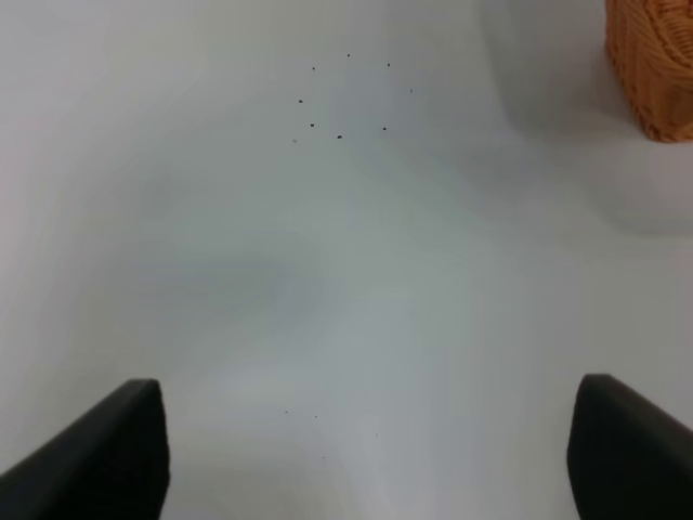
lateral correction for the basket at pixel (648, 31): Right 18.3 cm.
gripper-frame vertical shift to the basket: Up 4.7 cm.
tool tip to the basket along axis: 33.5 cm.
